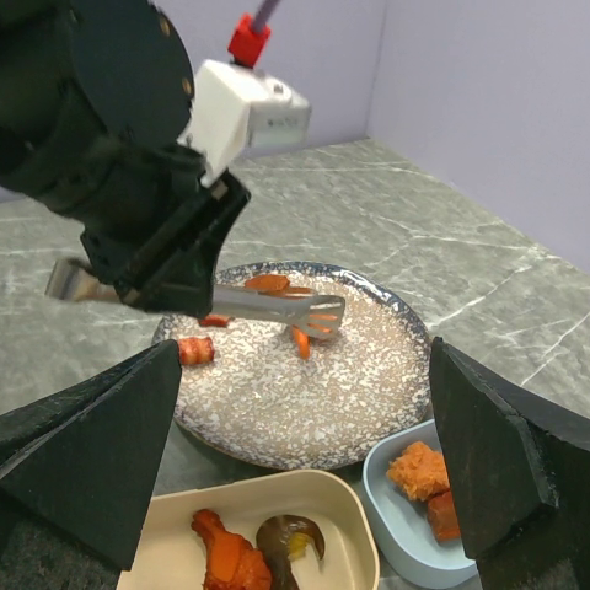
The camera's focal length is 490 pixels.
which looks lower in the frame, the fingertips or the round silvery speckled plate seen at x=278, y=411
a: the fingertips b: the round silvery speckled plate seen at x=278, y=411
b
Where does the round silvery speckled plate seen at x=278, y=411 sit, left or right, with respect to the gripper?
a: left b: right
a
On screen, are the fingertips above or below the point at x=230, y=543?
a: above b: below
a
